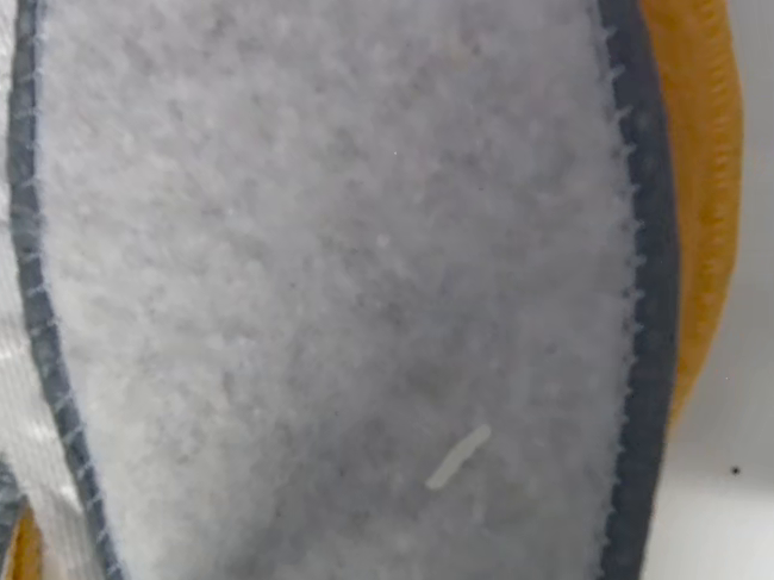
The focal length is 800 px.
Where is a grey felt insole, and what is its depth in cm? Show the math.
Pixel: (342, 166)
Opposite edges: (33, 357), (670, 357)
Span in pixels = 670 − 33 = 637 px
Real span ≈ 8.0 cm
Depth = focal length × real span / span in pixels = 800 × 8.0 / 637 = 10.0 cm
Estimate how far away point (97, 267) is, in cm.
10.2
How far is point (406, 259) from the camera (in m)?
0.094
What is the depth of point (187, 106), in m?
0.098
